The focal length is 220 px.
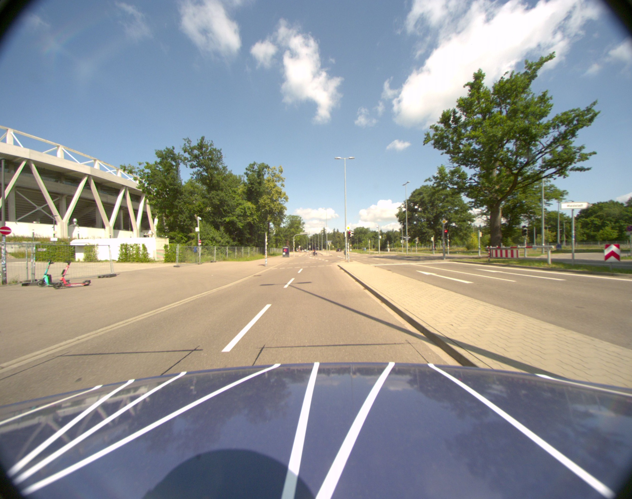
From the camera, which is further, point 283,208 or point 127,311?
point 283,208

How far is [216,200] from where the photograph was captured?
1323 inches

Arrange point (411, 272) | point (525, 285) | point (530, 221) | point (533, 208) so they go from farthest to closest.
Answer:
point (530, 221), point (533, 208), point (411, 272), point (525, 285)

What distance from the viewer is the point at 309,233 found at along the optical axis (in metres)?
52.5

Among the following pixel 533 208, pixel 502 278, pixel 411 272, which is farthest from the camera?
pixel 533 208

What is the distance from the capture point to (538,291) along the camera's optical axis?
292 inches

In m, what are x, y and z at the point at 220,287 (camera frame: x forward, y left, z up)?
(10.80, 4.72, -1.74)

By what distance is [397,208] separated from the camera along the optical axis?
70.2 m

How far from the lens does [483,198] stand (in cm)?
2063

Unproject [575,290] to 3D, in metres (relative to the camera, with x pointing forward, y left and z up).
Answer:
(7.26, -8.46, -1.27)

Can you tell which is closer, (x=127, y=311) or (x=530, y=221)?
(x=127, y=311)

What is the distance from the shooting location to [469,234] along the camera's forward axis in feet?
204

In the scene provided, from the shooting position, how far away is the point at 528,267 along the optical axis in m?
12.7

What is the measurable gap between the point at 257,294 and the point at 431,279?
27.2 ft

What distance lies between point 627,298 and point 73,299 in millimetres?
17616

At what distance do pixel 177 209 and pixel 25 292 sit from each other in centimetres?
3283

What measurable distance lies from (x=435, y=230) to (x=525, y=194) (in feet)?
107

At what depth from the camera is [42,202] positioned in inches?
2254

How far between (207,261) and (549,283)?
29974mm

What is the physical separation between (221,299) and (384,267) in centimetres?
1294

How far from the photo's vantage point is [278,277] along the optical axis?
14.1 metres

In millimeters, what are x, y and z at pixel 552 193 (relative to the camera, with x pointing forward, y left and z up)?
(33711, -35718, 8879)

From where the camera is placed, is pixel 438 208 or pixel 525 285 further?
pixel 438 208
